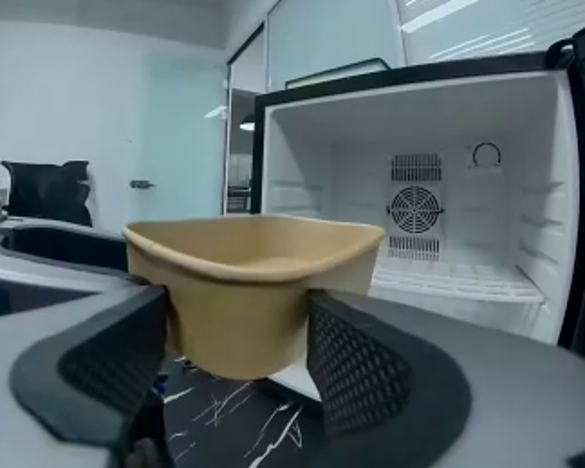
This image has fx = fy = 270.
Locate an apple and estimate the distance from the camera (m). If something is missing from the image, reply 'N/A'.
N/A
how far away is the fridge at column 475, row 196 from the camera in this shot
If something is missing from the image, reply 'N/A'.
0.44 metres
